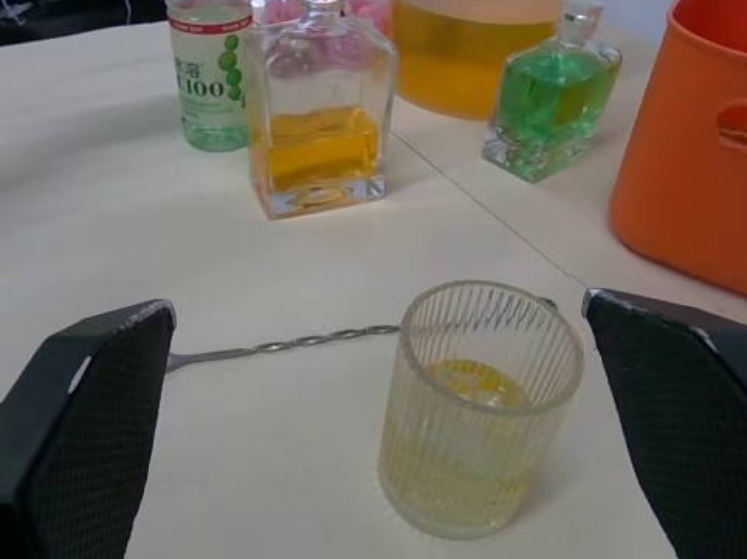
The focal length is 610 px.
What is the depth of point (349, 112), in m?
0.407
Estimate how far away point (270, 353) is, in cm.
34.0
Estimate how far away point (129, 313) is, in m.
0.088
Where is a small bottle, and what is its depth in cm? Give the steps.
Location: (555, 92)
Endpoints: (520, 176), (587, 1)
Span in pixels = sqrt((587 - 520)**2 + (176 - 1)**2) = 187 px
Physical span ~ 13.6 cm
Depth = focal length * physical span / span in pixels = 610 * 13.6 / 187 = 44.4 cm
